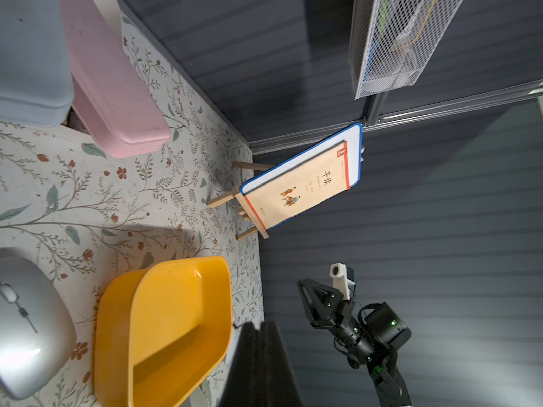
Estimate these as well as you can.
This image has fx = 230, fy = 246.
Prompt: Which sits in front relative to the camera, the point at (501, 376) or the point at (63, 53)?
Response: The point at (63, 53) is the nearer one.

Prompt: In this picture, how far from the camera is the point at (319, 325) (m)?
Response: It's roughly 0.473 m from the lens.

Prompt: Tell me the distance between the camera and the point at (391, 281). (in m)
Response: Roughly 0.778 m.

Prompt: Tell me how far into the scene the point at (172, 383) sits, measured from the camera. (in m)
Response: The depth is 0.300 m.

